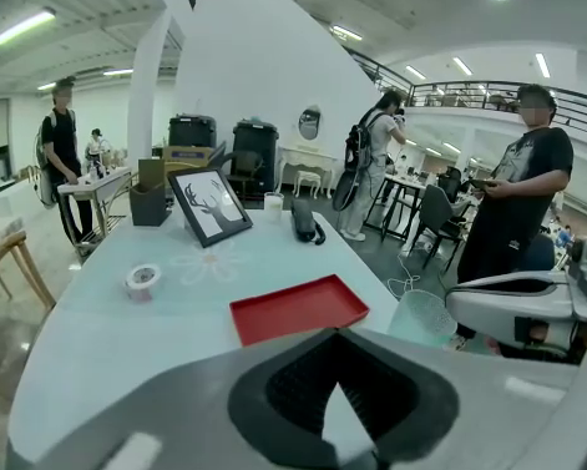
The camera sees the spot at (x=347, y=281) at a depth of 361 millimeters.
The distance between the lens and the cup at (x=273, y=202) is 530 millimeters.
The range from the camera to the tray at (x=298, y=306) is 296 millimeters.
